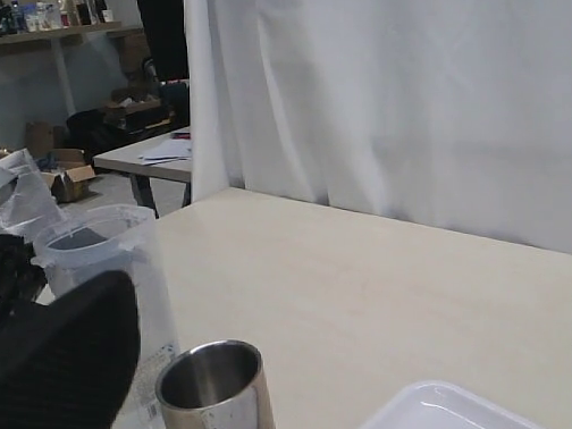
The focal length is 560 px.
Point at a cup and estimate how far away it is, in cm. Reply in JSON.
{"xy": [212, 392], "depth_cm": 41.5}
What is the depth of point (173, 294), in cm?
65.8
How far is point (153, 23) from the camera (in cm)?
126.2
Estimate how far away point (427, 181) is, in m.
0.74
